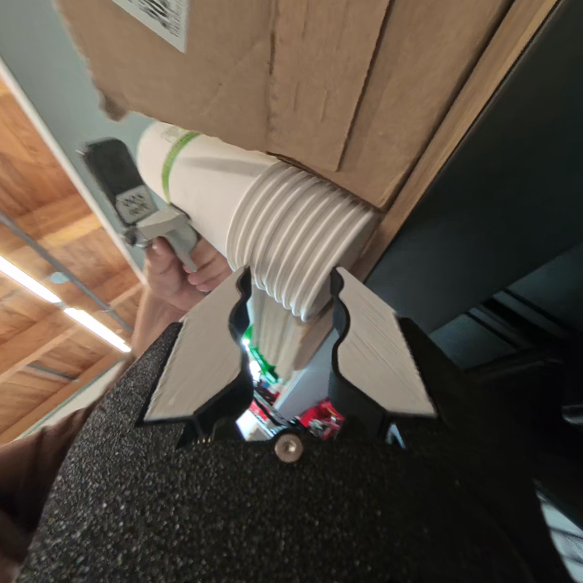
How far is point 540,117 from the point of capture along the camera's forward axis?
73mm

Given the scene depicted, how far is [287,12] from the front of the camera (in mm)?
93

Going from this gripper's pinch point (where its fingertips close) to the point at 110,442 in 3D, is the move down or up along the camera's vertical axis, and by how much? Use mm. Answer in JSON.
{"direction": "down", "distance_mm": 49}

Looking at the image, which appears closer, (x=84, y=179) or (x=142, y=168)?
(x=142, y=168)

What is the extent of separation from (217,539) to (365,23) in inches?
5.69

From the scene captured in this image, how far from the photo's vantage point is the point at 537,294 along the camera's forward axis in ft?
1.028

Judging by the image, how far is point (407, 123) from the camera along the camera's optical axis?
0.095m

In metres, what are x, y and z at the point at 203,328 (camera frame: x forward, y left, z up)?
(0.089, 0.032, -0.013)

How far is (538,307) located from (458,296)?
1.013 ft

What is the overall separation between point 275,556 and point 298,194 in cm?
13.1

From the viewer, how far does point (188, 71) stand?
12.1 centimetres

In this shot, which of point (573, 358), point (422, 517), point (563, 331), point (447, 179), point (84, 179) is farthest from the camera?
point (84, 179)

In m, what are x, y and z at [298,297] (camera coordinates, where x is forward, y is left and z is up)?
(0.138, -0.004, -0.003)

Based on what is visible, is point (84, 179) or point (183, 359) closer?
point (183, 359)

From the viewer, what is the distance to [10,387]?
103.69 inches

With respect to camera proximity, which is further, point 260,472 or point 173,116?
point 173,116

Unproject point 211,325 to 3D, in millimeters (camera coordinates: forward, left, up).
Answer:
(90, 29, -12)

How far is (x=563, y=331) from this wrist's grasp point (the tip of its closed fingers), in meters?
0.399

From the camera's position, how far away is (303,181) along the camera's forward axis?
0.445 feet

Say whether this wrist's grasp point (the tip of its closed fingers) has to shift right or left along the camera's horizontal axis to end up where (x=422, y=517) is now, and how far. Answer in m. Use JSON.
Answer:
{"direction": "right", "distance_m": 0.023}

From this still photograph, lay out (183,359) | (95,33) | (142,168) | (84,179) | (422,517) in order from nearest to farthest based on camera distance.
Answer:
(422,517) → (183,359) → (95,33) → (142,168) → (84,179)

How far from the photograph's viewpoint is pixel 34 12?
0.379 metres

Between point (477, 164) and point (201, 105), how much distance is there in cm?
13.6

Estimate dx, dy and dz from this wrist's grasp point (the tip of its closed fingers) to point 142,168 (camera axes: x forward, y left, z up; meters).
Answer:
(0.040, 0.117, 0.083)

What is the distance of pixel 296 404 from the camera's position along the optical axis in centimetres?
53.9

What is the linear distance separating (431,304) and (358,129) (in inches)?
3.97

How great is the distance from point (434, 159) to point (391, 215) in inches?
1.23
